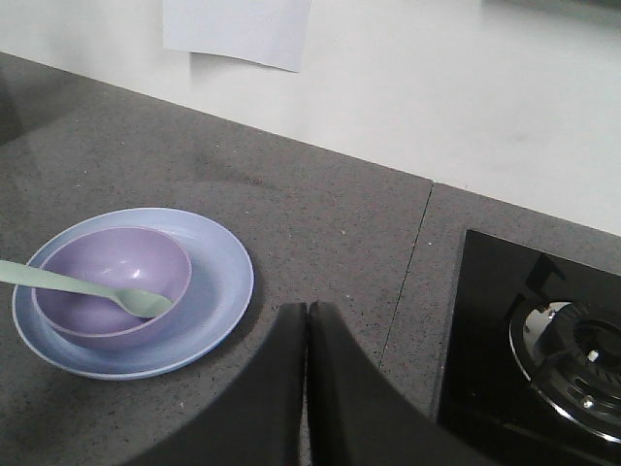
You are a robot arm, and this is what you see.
[request] Need to know the nearer one: the spot at (245, 92) or the spot at (373, 359). Format: JSON
[reply] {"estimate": "spot at (373, 359)"}
[request] What's the z-distance of the spot at (17, 365) from the camera? Give it in centimetres. Format: JSON
[reply] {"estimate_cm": 40.9}
[request] Of the two, the spot at (177, 22) and the spot at (372, 353), which is closest to the camera? Format: JSON
[reply] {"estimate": "spot at (372, 353)"}
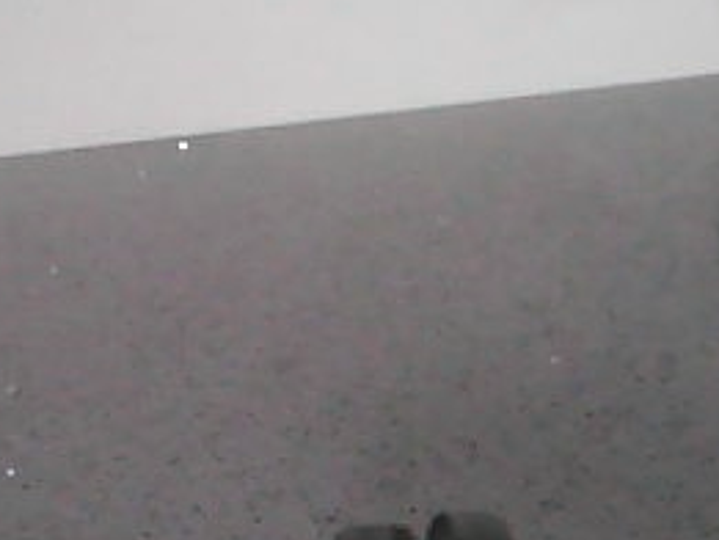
[request] Need to know the nearer one: the spot at (172, 23) or the spot at (546, 334). Format: JSON
[reply] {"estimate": "spot at (546, 334)"}
[request] What's the z-distance of the spot at (274, 475) from the camera? Give it in centimetres. Format: JSON
[reply] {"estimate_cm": 34.0}
[request] Of the two, the spot at (307, 466) and the spot at (48, 9), which is closest to the camera? Format: JSON
[reply] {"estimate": "spot at (307, 466)"}
